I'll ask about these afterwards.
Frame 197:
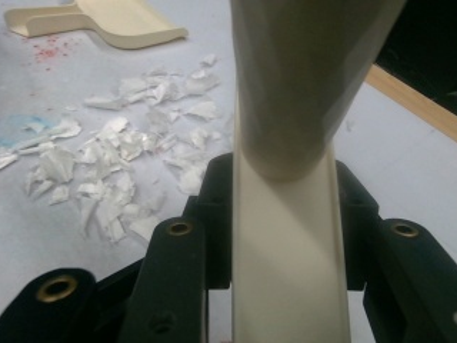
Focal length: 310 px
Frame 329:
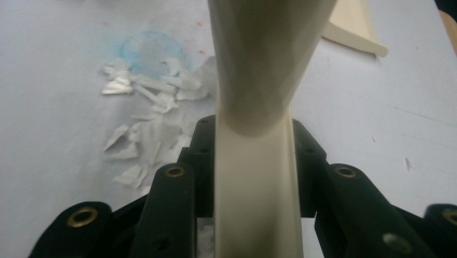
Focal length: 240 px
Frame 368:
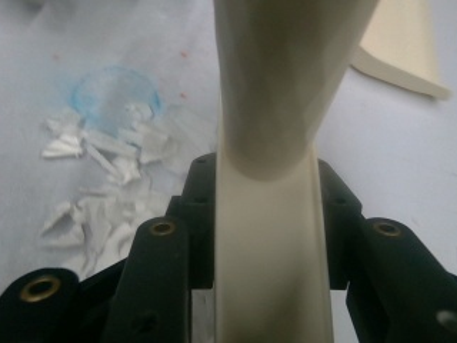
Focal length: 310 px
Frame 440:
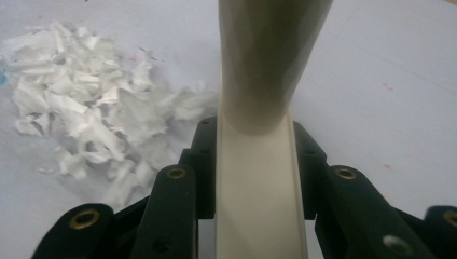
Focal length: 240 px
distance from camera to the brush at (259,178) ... 77 mm
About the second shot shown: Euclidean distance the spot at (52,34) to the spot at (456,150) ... 378 mm
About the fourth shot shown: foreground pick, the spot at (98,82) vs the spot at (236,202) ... The spot at (236,202)
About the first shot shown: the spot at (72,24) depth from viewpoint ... 395 mm
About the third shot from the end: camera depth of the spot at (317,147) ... 87 mm
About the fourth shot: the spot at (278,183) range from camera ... 77 mm
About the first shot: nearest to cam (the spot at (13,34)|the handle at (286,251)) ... The handle at (286,251)
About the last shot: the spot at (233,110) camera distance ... 84 mm
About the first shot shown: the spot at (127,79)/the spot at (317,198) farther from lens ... The spot at (127,79)
